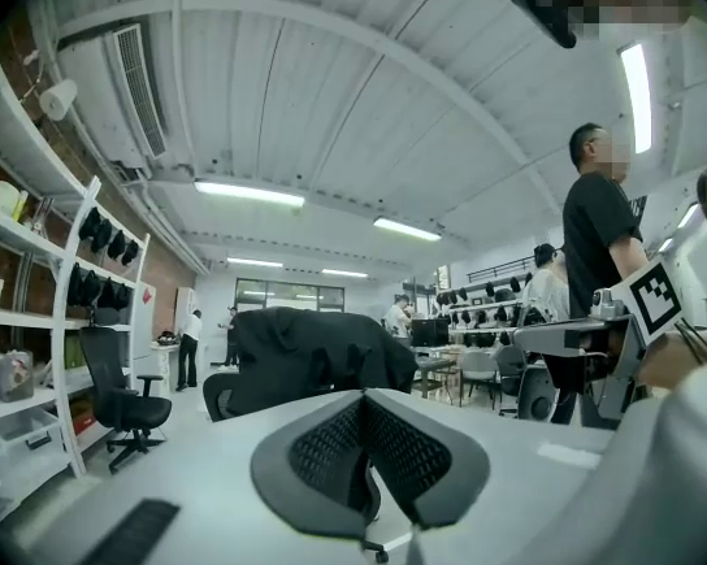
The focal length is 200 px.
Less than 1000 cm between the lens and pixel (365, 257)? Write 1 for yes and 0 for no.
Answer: 1
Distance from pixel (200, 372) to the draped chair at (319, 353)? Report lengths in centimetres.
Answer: ~488.9 cm
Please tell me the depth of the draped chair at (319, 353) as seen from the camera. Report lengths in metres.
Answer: ~0.407 m
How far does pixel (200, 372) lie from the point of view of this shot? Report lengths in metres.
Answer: ~3.524 m
